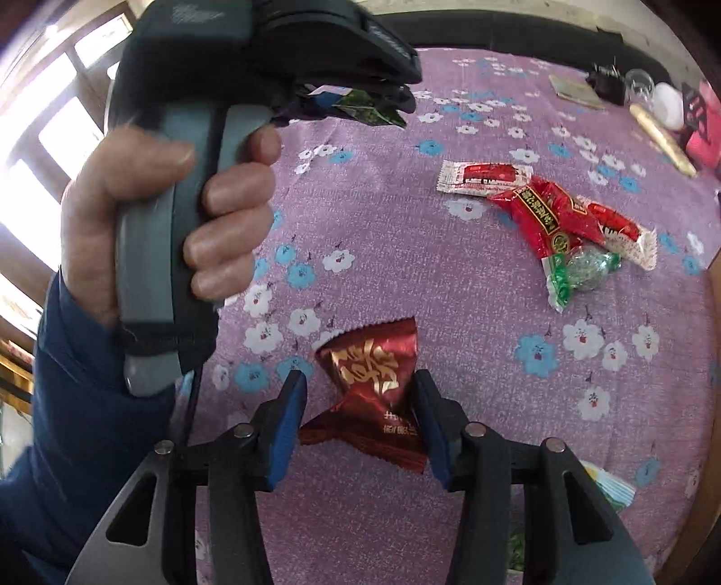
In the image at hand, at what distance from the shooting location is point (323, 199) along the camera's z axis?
21.1 cm

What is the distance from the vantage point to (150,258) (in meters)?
0.07

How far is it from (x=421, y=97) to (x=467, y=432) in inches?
14.18

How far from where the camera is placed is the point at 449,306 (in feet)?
0.46

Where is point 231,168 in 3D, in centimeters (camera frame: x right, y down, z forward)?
(-4.6, -4.9, 8.3)

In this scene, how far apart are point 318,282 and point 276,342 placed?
0.149 feet

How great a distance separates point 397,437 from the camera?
91 mm

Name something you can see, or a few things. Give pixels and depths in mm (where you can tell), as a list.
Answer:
- dark red gold-printed packet (370, 387): 102 mm
- blue sleeve (77, 405)

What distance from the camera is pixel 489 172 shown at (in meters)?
0.17

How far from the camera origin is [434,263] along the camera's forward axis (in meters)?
0.16

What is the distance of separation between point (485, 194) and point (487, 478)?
6.71 inches

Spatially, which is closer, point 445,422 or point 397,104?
point 445,422

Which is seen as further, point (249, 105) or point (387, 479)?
point (387, 479)

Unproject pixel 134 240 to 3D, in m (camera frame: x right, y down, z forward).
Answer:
(-0.067, -0.019, 0.061)

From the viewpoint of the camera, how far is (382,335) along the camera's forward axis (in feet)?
0.39

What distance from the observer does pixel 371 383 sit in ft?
0.34

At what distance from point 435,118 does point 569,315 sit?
0.779ft

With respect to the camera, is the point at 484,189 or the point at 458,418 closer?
the point at 458,418
